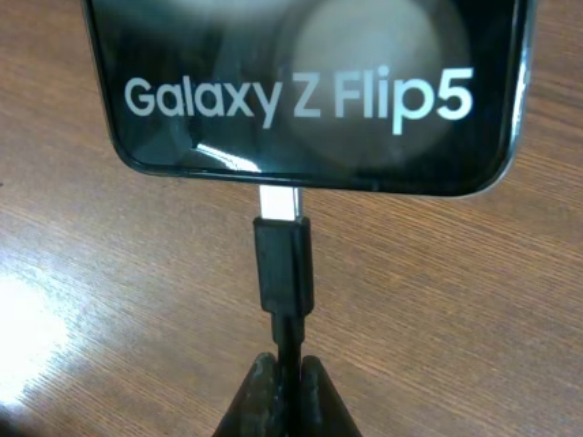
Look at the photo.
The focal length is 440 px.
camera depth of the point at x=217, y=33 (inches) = 3
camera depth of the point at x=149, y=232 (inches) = 12
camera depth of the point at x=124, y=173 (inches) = 13
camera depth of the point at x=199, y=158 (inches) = 3
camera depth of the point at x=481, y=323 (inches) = 10
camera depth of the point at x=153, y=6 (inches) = 3
